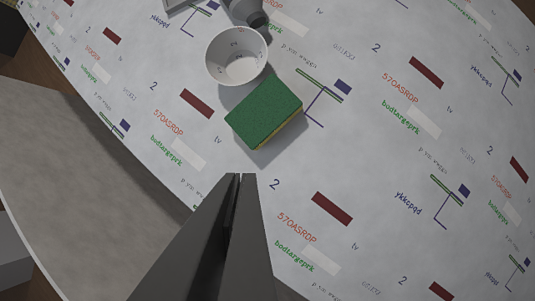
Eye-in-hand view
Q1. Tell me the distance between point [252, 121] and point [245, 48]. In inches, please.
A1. 5.3 inches

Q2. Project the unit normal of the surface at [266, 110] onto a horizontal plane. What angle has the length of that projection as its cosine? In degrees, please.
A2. 90 deg

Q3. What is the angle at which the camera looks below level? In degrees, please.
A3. 82 deg

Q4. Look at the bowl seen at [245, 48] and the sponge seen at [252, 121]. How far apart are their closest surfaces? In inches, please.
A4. 0.4 inches

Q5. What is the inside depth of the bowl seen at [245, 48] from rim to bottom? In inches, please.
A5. 1.8 inches

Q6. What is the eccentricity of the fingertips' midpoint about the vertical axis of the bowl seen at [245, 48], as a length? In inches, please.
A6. 7.1 inches

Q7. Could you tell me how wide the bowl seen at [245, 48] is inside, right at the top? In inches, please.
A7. 3.7 inches

